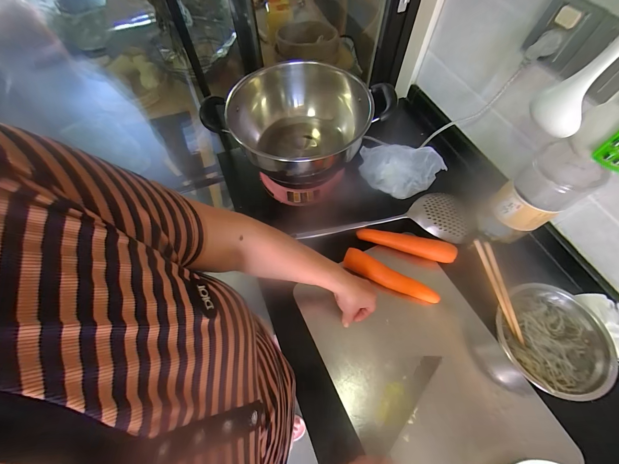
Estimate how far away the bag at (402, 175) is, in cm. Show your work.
Edge pixels: (360, 164), (446, 170)
Real size ≈ 19.1 cm
Size in the image = √((446 − 360)² + (170 − 164)²) = 86 px
Focal length ≈ 260 px
Depth = focal length × real size / size in the image = 260 × 19.1 / 86 = 57.7 cm
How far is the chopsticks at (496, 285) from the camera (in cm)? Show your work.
Edge pixels: (480, 240), (522, 344)
Real size ≈ 19.0 cm
Size in the image = √((522 − 480)² + (344 − 240)²) = 112 px
Depth = focal length × real size / size in the image = 260 × 19.0 / 112 = 44.1 cm
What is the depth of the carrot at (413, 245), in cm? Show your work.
Edge pixels: (357, 230), (457, 255)
Real size ≈ 21.4 cm
Size in the image = √((457 − 357)² + (255 − 230)²) = 103 px
Depth = focal length × real size / size in the image = 260 × 21.4 / 103 = 54.0 cm
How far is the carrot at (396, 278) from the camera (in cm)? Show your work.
Edge pixels: (345, 254), (437, 303)
Real size ≈ 20.0 cm
Size in the image = √((437 − 345)² + (303 − 254)²) = 104 px
Depth = focal length × real size / size in the image = 260 × 20.0 / 104 = 50.0 cm
